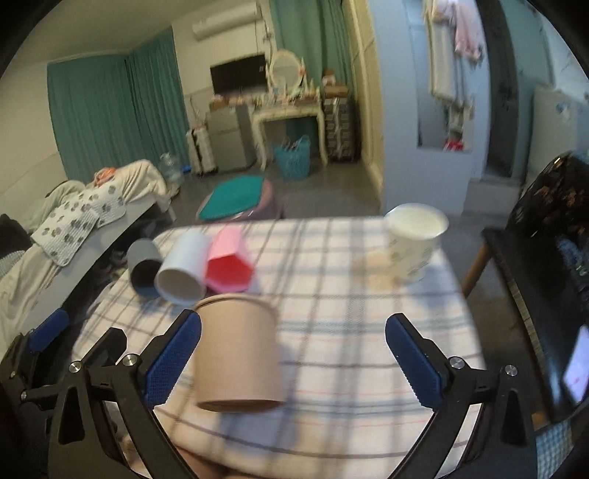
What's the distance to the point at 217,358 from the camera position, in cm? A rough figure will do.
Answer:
Approximately 14cm
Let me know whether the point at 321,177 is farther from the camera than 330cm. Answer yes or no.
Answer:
No
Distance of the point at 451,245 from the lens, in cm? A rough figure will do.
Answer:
Approximately 105cm
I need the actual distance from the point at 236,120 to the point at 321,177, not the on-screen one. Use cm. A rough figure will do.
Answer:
Approximately 121cm
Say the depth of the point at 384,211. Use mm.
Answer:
Approximately 1366mm
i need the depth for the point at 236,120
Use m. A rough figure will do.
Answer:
Approximately 2.23m
